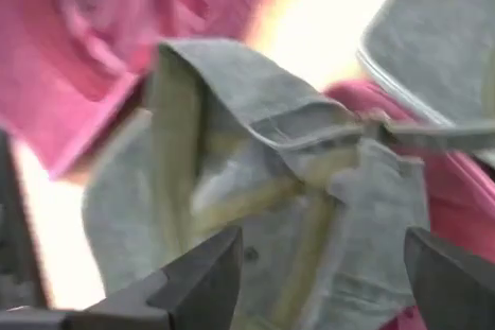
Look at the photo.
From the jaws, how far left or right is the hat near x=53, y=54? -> 20.9 centimeters to the left, roughly.
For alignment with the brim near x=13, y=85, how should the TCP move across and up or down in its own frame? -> Move 24.6 centimeters to the left and 3.6 centimeters up.
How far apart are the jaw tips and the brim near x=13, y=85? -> Around 32.0 centimeters to the brim near x=13, y=85.
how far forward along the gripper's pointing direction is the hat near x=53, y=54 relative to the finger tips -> 20.7 centimeters from the fingertips.
